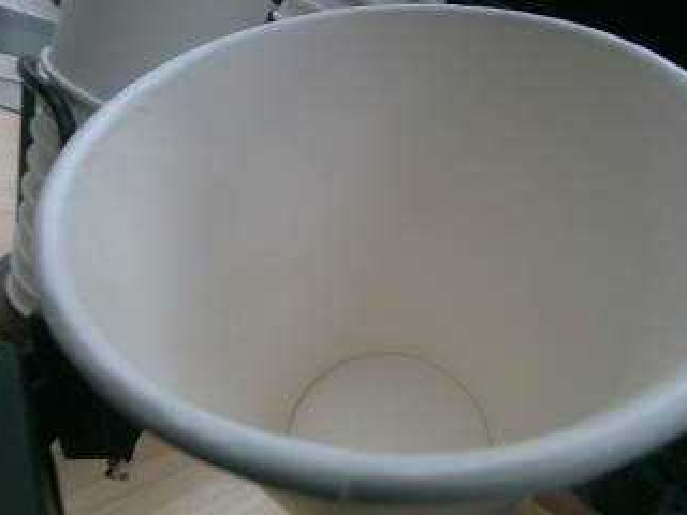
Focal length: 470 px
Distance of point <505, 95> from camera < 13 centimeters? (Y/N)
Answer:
Y
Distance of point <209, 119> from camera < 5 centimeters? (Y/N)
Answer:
N
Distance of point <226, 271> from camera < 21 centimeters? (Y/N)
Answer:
Y
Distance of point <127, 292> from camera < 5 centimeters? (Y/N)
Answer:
N
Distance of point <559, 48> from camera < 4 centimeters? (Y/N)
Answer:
N
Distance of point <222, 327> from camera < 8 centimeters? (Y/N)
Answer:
N
